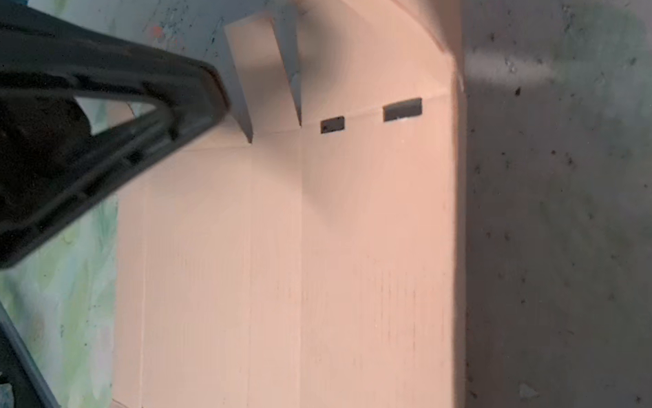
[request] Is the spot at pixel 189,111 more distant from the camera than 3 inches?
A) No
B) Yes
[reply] B) Yes
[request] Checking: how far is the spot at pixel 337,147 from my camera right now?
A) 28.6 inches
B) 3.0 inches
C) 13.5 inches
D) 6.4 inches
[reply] D) 6.4 inches
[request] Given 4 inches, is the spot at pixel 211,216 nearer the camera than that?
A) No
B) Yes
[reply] A) No
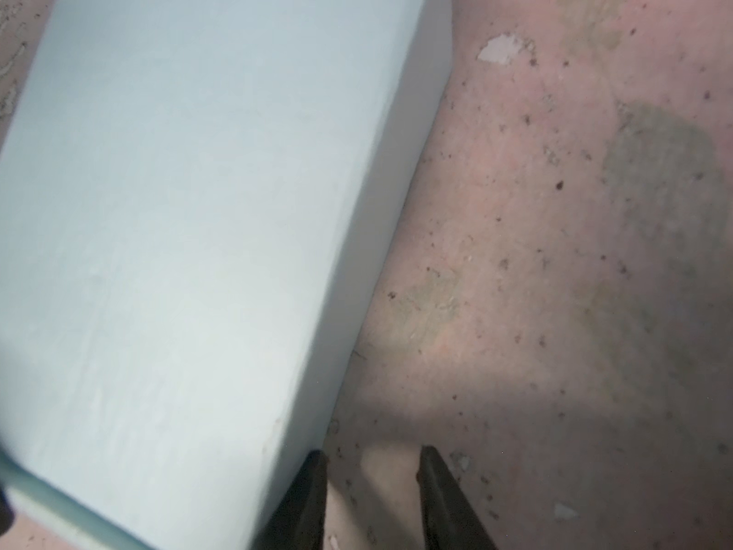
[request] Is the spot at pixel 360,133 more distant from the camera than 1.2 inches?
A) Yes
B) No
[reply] A) Yes
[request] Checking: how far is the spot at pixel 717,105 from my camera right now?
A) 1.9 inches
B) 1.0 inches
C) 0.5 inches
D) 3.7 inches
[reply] D) 3.7 inches
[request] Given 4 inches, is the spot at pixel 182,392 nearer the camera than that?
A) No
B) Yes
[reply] B) Yes
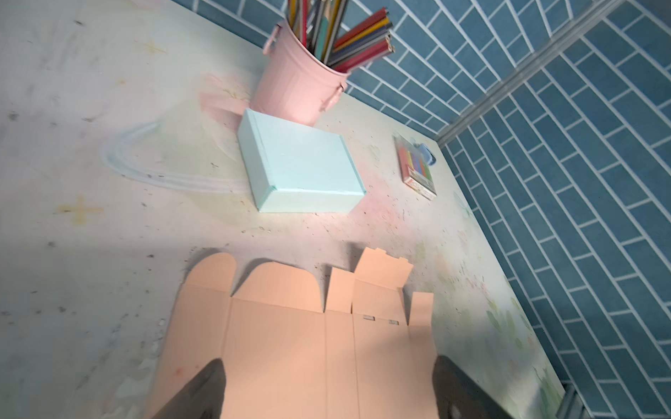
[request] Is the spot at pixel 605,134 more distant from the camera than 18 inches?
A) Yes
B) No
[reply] A) Yes
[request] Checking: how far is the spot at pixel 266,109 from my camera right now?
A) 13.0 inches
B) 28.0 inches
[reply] A) 13.0 inches
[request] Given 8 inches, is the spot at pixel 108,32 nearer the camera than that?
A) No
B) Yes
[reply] A) No
